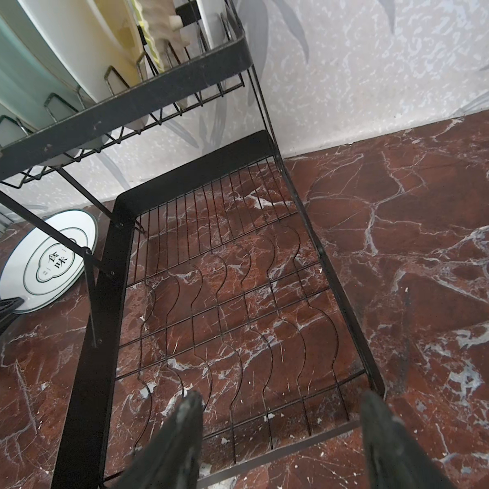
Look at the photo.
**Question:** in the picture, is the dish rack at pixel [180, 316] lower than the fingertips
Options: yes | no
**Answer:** no

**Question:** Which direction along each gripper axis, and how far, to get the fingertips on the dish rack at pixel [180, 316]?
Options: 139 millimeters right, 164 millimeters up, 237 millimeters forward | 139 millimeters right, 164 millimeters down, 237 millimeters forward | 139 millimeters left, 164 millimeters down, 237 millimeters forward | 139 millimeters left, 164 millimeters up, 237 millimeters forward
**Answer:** 139 millimeters left, 164 millimeters down, 237 millimeters forward

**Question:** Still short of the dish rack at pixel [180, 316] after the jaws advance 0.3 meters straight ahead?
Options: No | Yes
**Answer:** No

